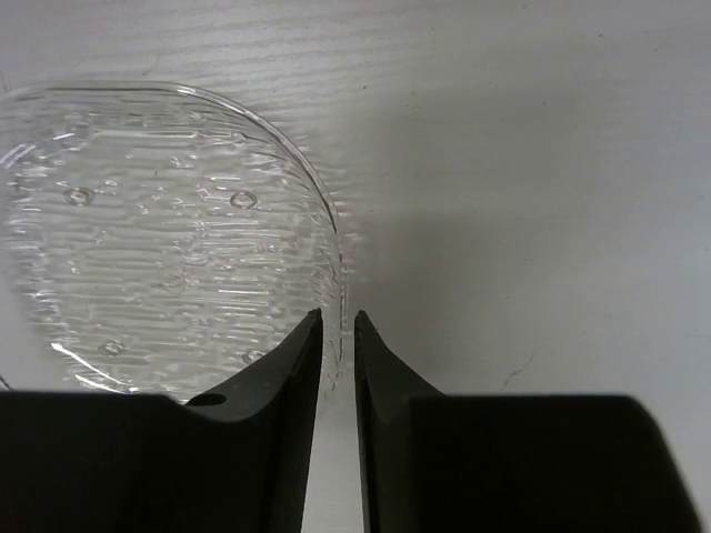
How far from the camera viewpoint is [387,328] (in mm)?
174

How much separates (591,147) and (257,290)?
130 millimetres

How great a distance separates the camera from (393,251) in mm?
162

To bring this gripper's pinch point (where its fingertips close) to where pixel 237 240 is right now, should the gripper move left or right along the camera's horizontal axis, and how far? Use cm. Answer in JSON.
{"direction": "left", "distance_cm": 3.8}

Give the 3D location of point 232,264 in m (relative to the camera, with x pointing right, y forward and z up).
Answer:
(-0.047, 0.168, 0.003)

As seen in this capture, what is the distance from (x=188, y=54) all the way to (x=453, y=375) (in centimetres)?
15.4

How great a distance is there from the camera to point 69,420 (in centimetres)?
3.2

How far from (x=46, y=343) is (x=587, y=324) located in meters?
0.226

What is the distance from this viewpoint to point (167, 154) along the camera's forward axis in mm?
154

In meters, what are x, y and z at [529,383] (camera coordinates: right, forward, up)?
(0.072, 0.180, -0.046)

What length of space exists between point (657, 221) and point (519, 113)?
0.208ft

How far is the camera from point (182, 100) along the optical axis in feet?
0.481

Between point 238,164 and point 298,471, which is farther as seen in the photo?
point 238,164

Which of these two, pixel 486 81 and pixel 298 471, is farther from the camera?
pixel 486 81

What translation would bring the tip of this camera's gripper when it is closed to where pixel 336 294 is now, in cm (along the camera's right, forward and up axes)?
(-0.1, 2.0, 0.8)

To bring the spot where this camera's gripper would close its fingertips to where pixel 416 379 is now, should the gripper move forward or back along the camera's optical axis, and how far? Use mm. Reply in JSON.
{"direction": "back", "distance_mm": 61}

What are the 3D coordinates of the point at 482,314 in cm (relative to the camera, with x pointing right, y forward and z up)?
(4.9, 16.9, -1.6)

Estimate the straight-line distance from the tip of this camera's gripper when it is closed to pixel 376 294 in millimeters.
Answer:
25

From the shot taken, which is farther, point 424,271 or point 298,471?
point 424,271

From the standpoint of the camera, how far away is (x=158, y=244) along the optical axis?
0.167 meters

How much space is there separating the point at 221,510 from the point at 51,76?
16.1 centimetres

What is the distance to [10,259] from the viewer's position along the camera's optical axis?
0.568 feet

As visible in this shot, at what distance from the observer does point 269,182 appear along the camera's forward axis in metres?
0.155

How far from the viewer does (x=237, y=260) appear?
0.167 meters

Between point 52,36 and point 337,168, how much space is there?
0.336ft
